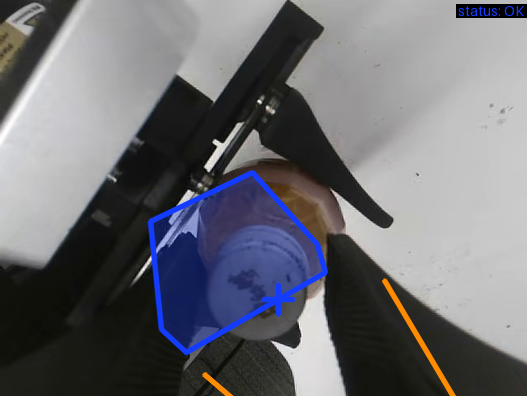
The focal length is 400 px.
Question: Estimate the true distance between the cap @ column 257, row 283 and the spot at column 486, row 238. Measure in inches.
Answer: 10.8

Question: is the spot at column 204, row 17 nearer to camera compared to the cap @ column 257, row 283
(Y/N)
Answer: N

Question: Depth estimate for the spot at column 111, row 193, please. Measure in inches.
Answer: 5.5

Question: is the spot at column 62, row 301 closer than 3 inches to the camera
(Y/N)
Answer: N

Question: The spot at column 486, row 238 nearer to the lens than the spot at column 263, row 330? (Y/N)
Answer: N

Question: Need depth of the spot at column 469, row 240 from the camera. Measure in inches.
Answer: 12.8

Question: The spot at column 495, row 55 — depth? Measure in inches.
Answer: 11.8

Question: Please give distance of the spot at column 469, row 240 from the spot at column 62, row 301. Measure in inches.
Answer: 11.5

